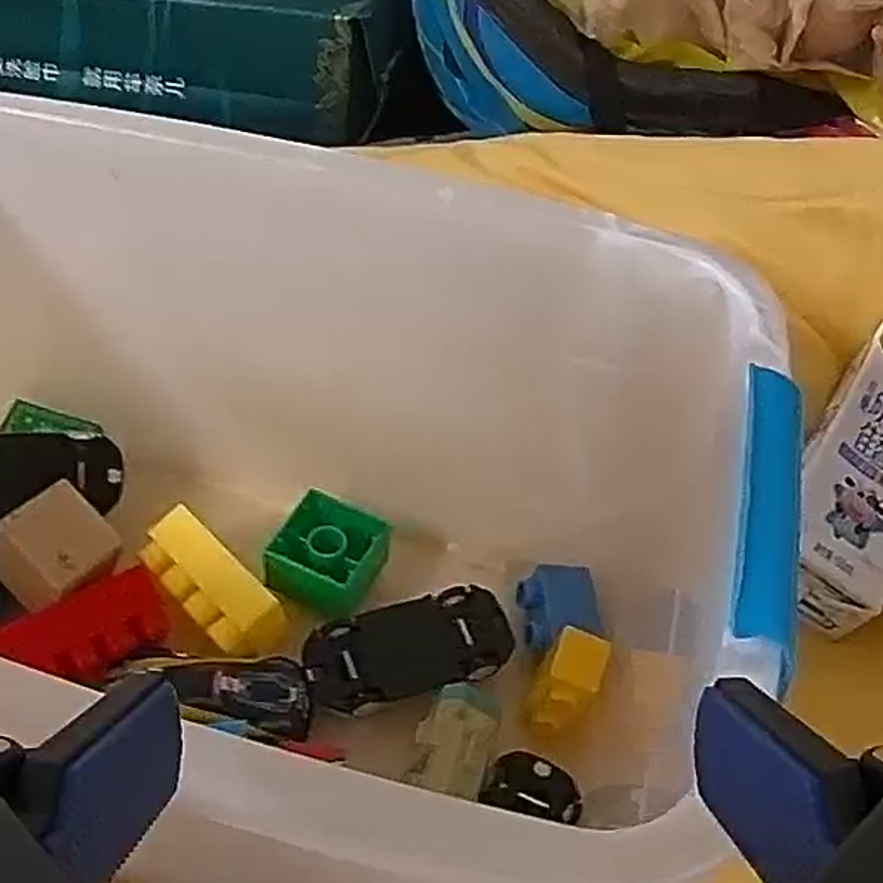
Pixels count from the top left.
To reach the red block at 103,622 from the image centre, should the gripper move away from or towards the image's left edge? towards
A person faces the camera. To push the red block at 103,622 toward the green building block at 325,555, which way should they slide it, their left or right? left
